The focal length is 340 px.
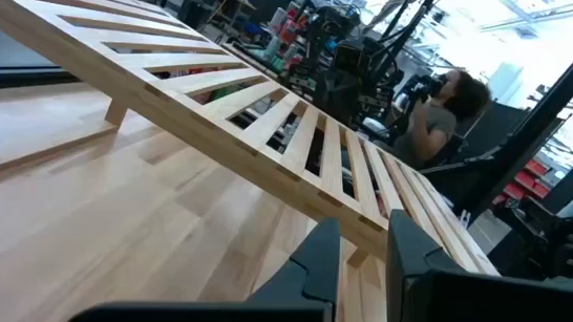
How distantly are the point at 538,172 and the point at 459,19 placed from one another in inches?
93.75

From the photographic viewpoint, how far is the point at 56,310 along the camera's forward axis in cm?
23.2

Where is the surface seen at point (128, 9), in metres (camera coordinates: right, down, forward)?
(-0.140, -0.134, 0.314)

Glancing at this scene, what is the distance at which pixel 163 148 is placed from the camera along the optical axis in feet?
1.645

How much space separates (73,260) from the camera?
0.271m

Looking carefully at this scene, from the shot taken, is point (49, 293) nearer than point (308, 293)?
No

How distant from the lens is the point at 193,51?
0.337 m

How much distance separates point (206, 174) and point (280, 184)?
0.332 m

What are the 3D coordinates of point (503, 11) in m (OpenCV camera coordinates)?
(2.940, -2.036, 4.463)

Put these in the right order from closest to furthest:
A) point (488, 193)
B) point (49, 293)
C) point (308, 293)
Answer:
point (308, 293) < point (49, 293) < point (488, 193)

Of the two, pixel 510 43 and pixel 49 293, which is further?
pixel 510 43

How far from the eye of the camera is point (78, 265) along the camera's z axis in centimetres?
26.9

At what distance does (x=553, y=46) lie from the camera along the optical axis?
419.1cm

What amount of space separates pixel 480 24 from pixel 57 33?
558.4 centimetres

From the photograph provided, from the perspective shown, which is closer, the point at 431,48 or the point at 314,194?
the point at 314,194

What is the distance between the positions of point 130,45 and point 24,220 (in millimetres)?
169

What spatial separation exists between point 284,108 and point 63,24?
0.160 m

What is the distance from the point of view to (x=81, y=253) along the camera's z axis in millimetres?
280

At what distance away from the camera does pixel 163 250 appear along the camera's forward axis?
33.0 centimetres

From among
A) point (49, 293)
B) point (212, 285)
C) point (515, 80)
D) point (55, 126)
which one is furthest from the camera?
point (515, 80)

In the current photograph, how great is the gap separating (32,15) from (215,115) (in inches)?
4.17

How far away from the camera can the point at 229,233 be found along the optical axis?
407 millimetres

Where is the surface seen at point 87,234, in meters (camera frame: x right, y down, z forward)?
(-0.171, 0.064, 0.300)
